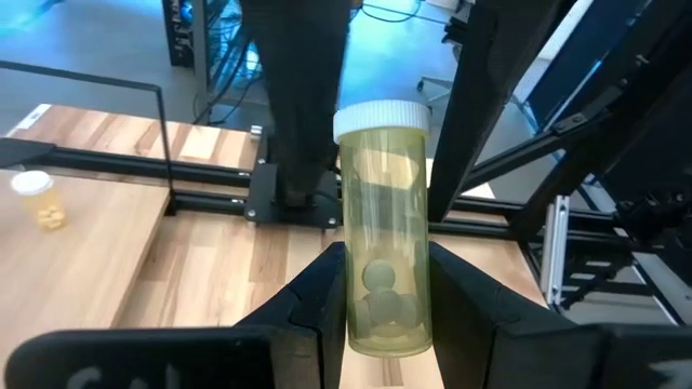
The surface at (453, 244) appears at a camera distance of 20.9 inches.
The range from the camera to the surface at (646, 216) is 23.4 inches.
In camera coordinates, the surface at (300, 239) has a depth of 18.7 inches.
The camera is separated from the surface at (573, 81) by 97.2 inches.
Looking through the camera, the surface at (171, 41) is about 82.0 inches away.
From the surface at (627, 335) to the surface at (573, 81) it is 118.7 inches.
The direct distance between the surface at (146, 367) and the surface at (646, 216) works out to 30.3 inches.
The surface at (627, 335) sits 1.4 inches from the camera.
